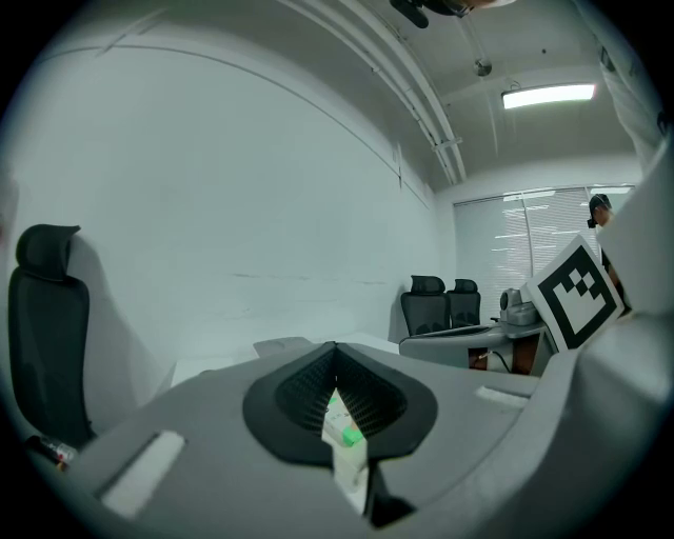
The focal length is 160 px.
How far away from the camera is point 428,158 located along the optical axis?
2365 mm

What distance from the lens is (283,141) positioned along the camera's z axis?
652 mm

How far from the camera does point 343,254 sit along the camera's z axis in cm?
89.9

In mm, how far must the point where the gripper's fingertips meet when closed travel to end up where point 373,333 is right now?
1087

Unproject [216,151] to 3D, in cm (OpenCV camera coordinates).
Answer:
(-47.9, -45.9, 45.6)

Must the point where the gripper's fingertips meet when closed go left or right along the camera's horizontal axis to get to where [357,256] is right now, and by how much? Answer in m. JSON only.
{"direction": "right", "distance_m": 0.118}

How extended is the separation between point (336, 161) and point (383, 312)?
1107mm

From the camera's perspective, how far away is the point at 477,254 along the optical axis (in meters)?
1.899

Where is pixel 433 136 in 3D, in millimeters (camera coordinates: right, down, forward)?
(1115, -1513, 1366)

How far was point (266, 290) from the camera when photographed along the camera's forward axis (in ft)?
2.009

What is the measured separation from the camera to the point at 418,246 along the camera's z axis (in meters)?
1.678

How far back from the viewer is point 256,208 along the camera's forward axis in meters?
0.587

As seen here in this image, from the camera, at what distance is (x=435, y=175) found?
239.2 centimetres

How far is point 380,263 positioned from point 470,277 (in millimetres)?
1830

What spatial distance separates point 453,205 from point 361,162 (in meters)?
2.078

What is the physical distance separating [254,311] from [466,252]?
8.917 ft

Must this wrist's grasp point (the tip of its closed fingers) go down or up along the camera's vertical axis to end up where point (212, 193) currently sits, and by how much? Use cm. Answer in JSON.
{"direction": "up", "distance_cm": 32.5}

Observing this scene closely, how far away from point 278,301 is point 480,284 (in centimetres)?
260.9

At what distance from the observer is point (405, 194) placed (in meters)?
1.530

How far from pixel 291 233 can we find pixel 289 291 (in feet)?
0.848

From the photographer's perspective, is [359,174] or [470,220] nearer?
[359,174]

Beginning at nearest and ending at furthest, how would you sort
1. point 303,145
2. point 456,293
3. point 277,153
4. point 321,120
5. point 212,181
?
point 212,181 < point 277,153 < point 303,145 < point 321,120 < point 456,293

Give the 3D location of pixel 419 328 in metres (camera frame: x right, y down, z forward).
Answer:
(0.656, 0.500, 1.134)

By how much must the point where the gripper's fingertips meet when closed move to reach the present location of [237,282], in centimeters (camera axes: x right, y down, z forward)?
(-38.1, 0.8, 42.7)

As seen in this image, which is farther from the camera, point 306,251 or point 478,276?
point 478,276

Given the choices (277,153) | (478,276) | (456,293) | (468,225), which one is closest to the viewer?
(277,153)

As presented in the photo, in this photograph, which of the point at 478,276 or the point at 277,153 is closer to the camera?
the point at 277,153
